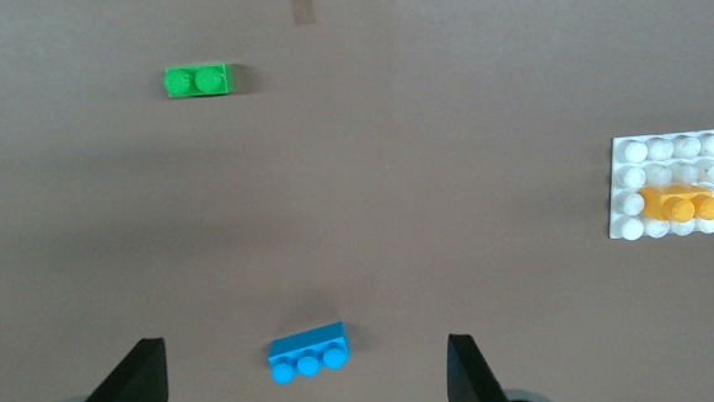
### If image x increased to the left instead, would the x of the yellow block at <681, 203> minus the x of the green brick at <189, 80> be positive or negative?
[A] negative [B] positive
A

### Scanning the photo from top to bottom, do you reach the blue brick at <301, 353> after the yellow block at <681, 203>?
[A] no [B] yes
B

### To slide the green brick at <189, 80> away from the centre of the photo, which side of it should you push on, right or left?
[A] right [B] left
A

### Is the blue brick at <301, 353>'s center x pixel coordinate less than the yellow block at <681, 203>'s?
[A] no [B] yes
B

